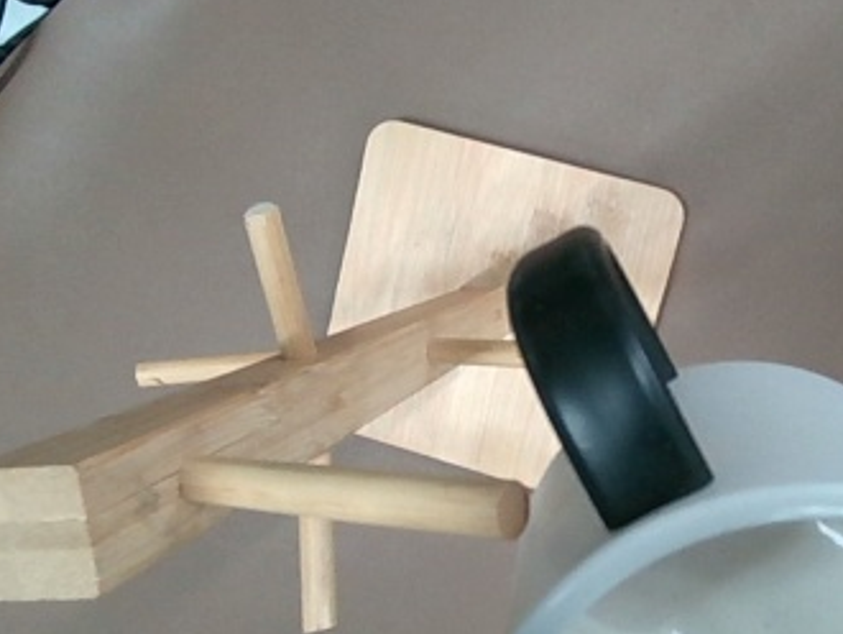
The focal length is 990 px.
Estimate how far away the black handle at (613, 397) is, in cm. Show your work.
Physical span ≈ 3.5 cm
Edges: (539, 249), (666, 503)
Apparent span = √((666 - 539)² + (503 - 249)²) = 284 px
Depth = focal length · physical span / apparent span = 990 · 3.5 / 284 = 12.2 cm
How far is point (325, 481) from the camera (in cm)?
18.2
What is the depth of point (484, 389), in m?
0.495
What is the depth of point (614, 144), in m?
0.473
